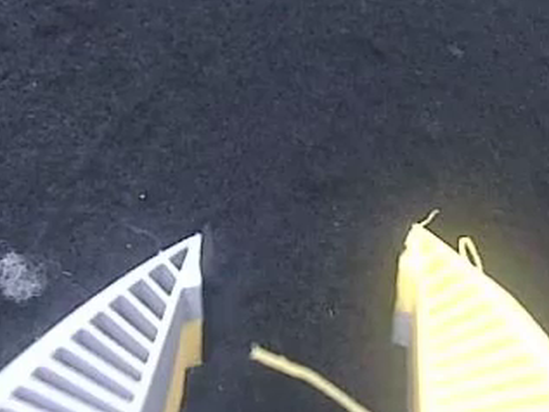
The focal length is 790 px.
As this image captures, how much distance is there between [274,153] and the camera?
211 millimetres

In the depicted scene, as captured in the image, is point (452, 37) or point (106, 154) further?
point (452, 37)

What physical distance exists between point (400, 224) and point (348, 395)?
0.162 feet

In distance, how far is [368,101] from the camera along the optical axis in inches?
8.98

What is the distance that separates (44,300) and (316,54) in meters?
0.104

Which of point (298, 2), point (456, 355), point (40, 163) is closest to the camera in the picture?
point (456, 355)

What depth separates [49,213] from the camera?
187 mm

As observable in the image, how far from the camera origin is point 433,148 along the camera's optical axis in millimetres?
228

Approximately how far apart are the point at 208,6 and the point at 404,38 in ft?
0.204

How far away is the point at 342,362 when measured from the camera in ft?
0.629

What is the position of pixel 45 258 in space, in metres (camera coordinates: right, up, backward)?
(-0.052, -0.012, -0.182)

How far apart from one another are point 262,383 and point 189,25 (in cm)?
10.1

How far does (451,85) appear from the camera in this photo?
240 millimetres

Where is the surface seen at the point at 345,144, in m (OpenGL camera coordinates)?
(0.020, 0.017, -0.219)

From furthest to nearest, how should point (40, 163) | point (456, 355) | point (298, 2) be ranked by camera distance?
point (298, 2)
point (40, 163)
point (456, 355)

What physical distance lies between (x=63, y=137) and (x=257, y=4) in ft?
0.239

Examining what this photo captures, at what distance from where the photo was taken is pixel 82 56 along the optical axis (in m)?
0.207

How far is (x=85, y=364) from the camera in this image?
104 mm

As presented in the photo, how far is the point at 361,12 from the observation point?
0.795ft

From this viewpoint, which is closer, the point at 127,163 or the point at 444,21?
the point at 127,163

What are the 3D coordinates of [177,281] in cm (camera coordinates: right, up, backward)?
(-1.5, -1.2, -12.5)

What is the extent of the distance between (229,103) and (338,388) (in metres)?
0.080

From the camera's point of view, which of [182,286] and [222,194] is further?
[222,194]
